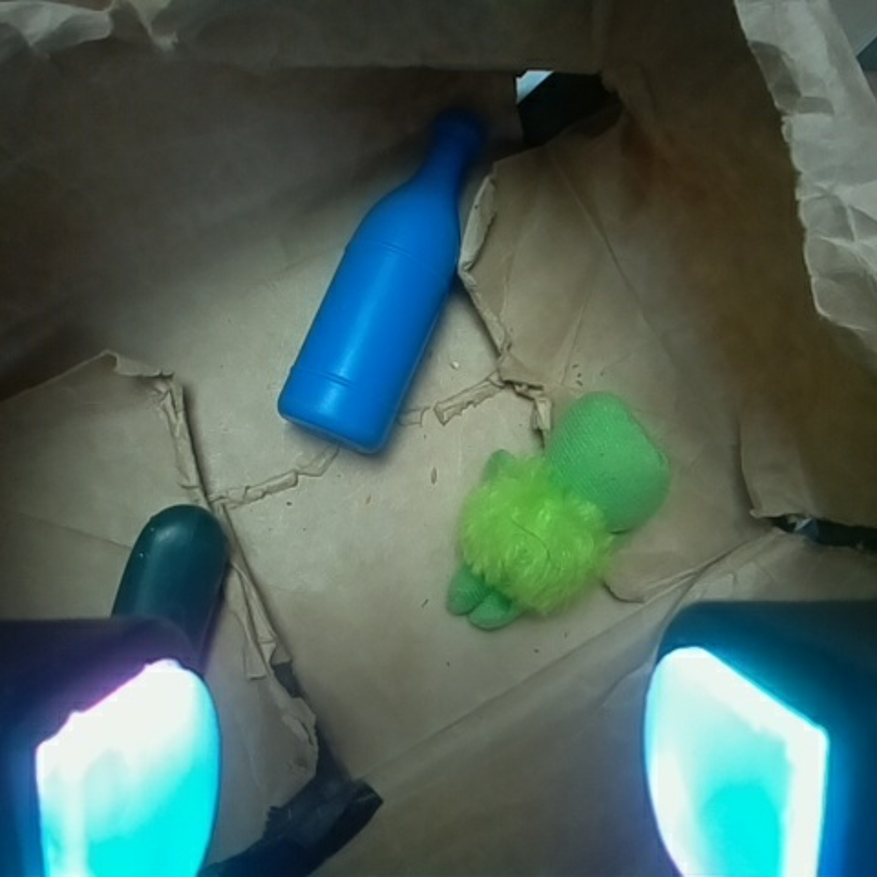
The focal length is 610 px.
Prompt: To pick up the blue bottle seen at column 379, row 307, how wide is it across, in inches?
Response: About 1.3 inches.

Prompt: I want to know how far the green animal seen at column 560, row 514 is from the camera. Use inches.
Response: About 6.4 inches.

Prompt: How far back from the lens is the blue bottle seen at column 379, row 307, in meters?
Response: About 0.171 meters.

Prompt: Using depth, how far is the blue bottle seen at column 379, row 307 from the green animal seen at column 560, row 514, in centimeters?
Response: About 7.6 centimeters.

